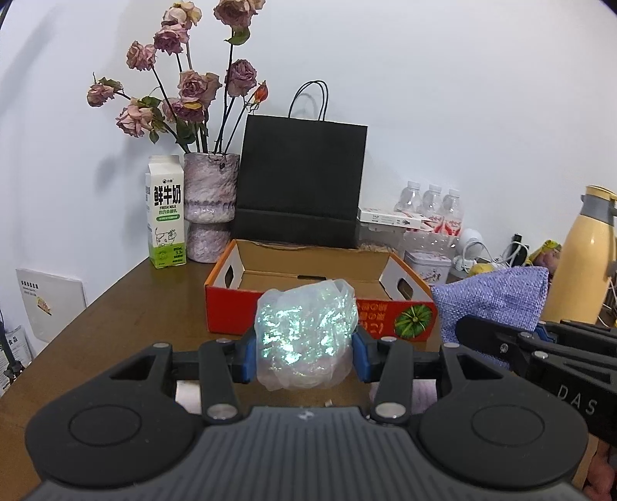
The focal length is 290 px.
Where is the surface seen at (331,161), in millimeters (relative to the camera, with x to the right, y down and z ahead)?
(49, -193, 562)

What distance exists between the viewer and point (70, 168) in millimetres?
624

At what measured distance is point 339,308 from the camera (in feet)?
0.44

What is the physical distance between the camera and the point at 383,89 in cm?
61.4

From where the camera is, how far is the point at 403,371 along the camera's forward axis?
7.8 centimetres

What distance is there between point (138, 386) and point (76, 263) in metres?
0.97

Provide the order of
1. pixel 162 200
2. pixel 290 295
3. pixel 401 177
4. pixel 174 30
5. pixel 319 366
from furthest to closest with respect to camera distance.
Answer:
pixel 401 177 → pixel 162 200 → pixel 174 30 → pixel 290 295 → pixel 319 366

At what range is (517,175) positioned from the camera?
0.69m

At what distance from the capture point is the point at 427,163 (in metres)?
0.68

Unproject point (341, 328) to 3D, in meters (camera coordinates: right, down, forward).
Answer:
(0.016, 0.033, 0.128)

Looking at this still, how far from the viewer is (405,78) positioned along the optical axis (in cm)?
60.4

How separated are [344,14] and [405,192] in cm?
51.1

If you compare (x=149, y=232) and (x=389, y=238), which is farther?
(x=389, y=238)

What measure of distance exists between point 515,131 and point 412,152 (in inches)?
15.06

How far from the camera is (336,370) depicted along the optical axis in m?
0.12

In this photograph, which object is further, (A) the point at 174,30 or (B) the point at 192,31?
(B) the point at 192,31

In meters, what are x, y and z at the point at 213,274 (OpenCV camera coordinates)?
(-0.131, 0.025, 0.386)

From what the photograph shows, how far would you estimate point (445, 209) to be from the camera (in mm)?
692

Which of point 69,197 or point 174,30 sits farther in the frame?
point 69,197

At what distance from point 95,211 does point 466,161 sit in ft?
3.51

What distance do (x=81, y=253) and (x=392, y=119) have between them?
99.4cm

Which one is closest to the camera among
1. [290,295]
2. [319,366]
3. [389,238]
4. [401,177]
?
[319,366]

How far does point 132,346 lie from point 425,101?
2.655 feet
